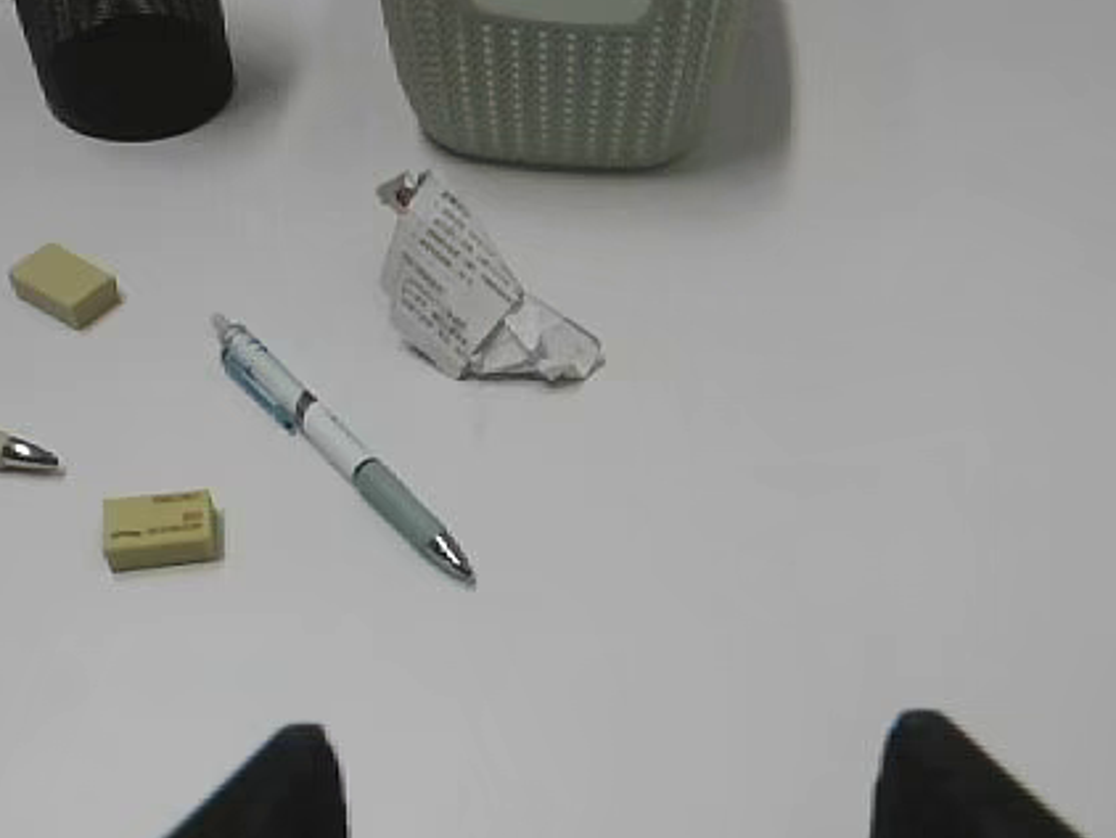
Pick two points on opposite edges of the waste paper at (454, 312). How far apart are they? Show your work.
Actual size: about 4.6 cm
Edge pixels: (413, 352), (506, 262)
Apparent size = sqrt((506 - 413)^2 + (352 - 262)^2) = 129 px
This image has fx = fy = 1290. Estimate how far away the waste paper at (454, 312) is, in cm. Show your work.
Distance = focal length * actual size / apparent size = 1290 * 4.6 / 129 = 46.0 cm
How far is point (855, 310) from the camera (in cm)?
49.6
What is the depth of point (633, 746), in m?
0.376
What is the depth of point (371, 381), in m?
0.457
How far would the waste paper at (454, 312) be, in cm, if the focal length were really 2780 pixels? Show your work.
Distance = focal length * actual size / apparent size = 2780 * 4.6 / 129 = 99.1 cm
